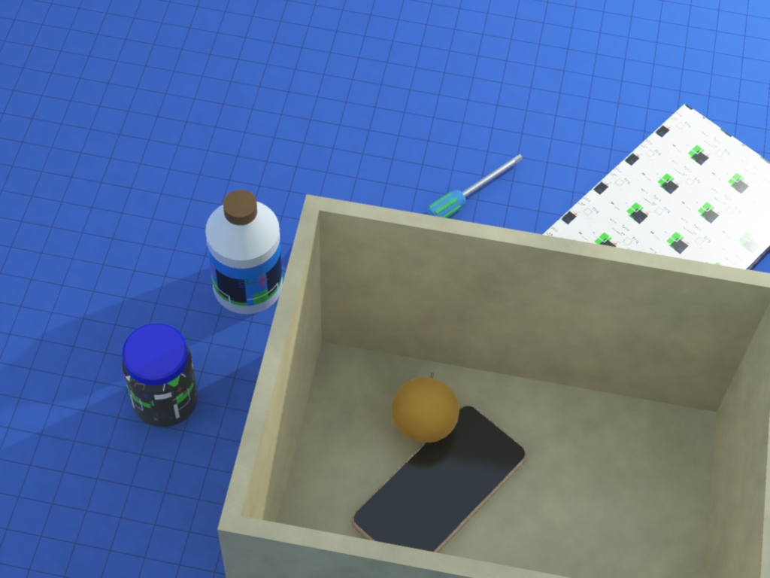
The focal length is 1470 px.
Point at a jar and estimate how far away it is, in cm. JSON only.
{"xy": [159, 375], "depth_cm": 125.7}
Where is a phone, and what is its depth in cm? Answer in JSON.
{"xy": [441, 485], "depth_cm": 130.1}
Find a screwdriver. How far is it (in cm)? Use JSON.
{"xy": [459, 197], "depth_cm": 145.6}
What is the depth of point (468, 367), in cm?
137.3
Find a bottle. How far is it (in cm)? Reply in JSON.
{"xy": [244, 254], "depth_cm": 131.8}
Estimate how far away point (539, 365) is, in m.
1.344
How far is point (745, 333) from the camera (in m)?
1.235
